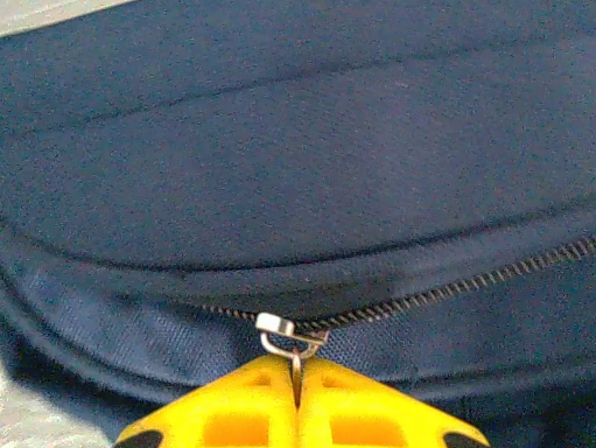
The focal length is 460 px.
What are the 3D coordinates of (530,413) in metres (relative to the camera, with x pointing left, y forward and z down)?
(-0.086, 0.170, 0.071)

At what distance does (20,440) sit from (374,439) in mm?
212

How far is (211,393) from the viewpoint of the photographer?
2.99 inches

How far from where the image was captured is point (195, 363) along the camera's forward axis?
0.114m

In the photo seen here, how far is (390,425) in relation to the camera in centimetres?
7.1

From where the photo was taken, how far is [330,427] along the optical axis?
0.067 metres

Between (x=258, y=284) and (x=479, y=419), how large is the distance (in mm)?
122

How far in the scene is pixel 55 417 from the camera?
21.5cm

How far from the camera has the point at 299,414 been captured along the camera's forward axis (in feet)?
0.231

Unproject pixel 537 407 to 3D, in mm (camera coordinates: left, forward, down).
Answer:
(-89, 169, 68)

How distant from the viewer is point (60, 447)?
0.210 metres

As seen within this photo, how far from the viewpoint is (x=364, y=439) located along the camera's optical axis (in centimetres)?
7.4

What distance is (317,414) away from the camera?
0.069 meters

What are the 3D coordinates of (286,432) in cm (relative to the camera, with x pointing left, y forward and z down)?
(0.2, 6.5, 2.9)
